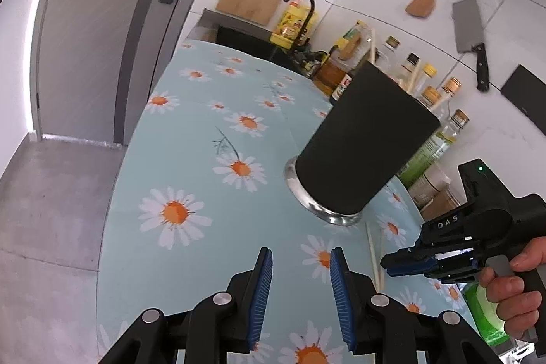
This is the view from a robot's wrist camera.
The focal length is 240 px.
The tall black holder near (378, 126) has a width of 10 cm.
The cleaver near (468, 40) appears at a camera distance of 37 cm.
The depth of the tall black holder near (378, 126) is 21 cm.
